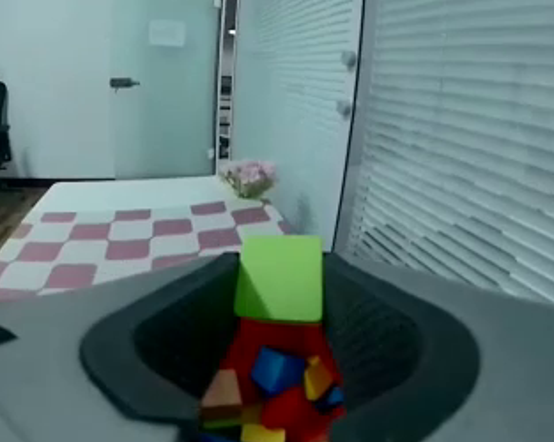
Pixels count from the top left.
(1) Tell me if the surface at 303,156 is beyond 300 millimeters from the camera. Return a boolean.
Solution: true
(2) The surface at 207,103 vs the surface at 108,259: how much deeper into the scene is the first? Use mm. No need to be exact. Reply in plain English.
Solution: The surface at 207,103 is farther from the camera than the surface at 108,259 by 1735 millimeters.
(3) Camera-to-surface at 248,317 range? Use mm. No need to be exact. Reply in plain English.
Solution: The scene depth at the surface at 248,317 is 112 millimeters.
